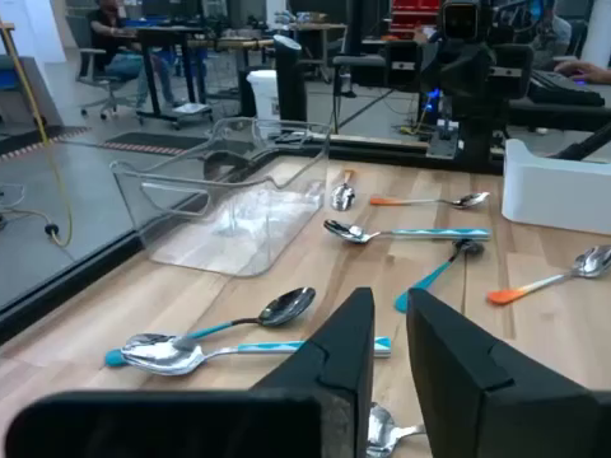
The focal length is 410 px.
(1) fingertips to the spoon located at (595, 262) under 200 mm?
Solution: No
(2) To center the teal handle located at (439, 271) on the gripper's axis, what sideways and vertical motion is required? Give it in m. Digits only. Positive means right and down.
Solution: +0.079, +0.130
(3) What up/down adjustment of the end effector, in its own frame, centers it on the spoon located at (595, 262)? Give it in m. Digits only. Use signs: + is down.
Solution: +0.122
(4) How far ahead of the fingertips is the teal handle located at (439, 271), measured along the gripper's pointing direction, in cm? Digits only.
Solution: 29.6
